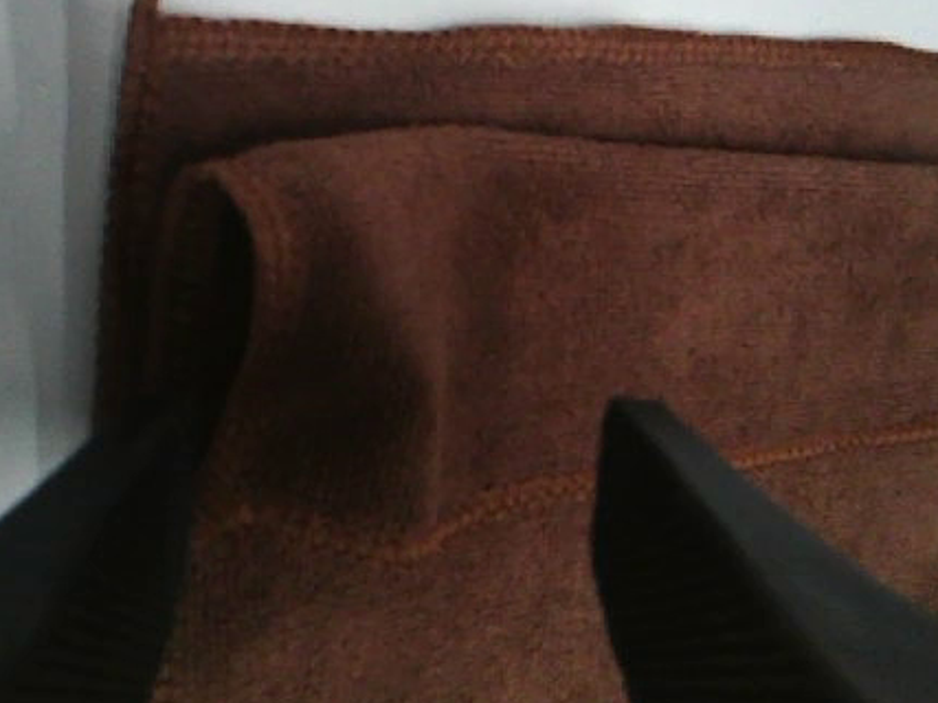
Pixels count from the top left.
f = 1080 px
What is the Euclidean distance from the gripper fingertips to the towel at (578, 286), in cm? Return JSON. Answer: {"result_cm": 6.3}
